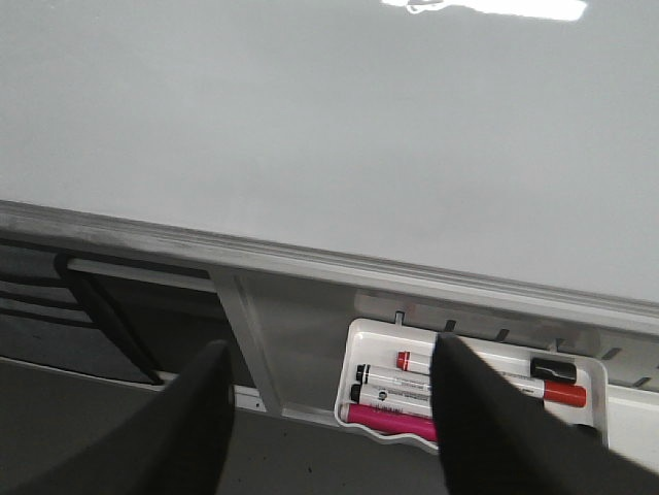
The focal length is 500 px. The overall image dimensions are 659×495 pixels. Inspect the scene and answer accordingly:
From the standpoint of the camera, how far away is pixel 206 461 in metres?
0.092

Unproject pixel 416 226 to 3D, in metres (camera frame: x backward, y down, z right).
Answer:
(-0.271, -0.005, 0.045)

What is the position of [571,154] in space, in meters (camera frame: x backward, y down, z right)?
(-0.240, -0.039, 0.113)

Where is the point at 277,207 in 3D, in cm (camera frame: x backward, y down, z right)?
(-28.2, -1.6, -3.2)

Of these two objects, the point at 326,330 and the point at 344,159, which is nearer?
the point at 344,159

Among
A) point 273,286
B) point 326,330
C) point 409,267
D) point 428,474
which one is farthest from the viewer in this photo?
point 428,474

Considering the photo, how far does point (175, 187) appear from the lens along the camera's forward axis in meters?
0.289

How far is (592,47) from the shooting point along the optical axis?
220mm

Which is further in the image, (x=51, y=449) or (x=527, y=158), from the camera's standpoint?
(x=51, y=449)

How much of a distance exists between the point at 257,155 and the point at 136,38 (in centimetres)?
8.3

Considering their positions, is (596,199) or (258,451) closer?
(596,199)

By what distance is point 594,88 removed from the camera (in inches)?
8.93

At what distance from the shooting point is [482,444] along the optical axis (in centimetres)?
8.4

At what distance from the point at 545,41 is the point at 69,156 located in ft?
0.848

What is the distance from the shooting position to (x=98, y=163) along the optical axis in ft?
0.960

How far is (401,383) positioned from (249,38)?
0.892 ft

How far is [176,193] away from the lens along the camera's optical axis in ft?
0.953

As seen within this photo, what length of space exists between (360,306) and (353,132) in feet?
0.591

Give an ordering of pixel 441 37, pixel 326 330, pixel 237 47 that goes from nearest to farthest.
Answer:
1. pixel 441 37
2. pixel 237 47
3. pixel 326 330

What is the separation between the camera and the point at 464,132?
24.6cm

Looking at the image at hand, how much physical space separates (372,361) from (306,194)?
0.186 meters

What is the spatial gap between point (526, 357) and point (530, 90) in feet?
0.804

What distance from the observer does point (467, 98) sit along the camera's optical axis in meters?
0.239
